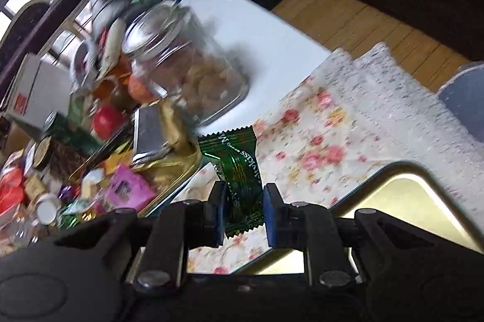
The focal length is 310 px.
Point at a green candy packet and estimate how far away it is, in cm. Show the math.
Position in the image: (230, 150)
Edge pixels: (224, 131), (253, 228)
Size in the image = √((253 − 224)² + (228 − 131)²) = 101 px
True size ≈ 4.6 cm
Distance from the camera = focal length × true size ÷ size in the image = 310 × 4.6 ÷ 101 = 14.1 cm
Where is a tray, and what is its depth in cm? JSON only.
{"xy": [403, 189], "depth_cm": 30.3}
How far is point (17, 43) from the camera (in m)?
2.010
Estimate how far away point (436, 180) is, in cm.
26.5
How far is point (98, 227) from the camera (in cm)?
7.5
